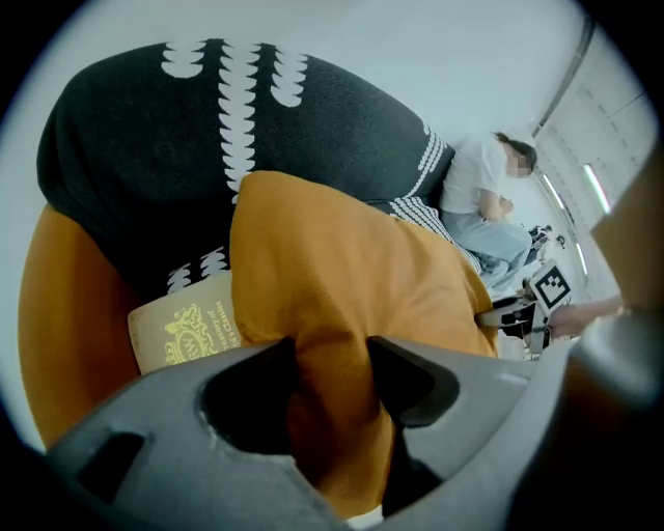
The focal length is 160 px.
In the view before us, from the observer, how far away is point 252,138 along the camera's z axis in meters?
0.166

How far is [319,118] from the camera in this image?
0.198m

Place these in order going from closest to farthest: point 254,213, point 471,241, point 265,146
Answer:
1. point 254,213
2. point 265,146
3. point 471,241

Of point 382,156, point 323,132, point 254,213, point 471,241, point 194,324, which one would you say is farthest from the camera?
point 471,241

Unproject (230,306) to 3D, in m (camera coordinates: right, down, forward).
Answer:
(-0.137, 0.059, 0.186)

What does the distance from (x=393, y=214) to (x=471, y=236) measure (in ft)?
1.784

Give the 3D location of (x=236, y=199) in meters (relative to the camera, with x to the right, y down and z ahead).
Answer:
(-0.152, -0.101, 0.215)

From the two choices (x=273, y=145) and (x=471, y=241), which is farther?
(x=471, y=241)

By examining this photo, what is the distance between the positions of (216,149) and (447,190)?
99.3 centimetres

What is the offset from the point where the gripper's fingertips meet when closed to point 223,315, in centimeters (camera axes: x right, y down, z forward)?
(-15.0, 1.6, 6.6)

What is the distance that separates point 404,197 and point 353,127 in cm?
46.1

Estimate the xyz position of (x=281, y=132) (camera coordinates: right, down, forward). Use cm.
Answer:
(-7.4, -19.1, 18.3)

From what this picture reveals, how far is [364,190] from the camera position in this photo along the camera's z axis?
42.0 cm

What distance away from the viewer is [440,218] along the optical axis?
0.770 m

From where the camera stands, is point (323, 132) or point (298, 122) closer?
point (298, 122)

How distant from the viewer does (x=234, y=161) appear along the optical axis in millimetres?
173

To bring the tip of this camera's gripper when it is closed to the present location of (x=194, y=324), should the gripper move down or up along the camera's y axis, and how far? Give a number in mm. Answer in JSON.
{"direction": "down", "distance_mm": 23}

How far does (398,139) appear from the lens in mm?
338

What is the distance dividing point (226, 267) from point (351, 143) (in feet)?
1.097

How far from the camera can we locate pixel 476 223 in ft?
2.051

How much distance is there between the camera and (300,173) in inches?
10.19

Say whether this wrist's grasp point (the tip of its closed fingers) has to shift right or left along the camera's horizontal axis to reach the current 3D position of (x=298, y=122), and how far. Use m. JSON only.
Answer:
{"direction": "left", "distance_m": 0.059}

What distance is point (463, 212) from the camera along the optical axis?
2.155 feet

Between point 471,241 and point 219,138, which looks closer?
point 219,138

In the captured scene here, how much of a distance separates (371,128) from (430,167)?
1.455 ft

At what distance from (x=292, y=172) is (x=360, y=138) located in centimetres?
16.8

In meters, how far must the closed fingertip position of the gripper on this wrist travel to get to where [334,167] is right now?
0.312
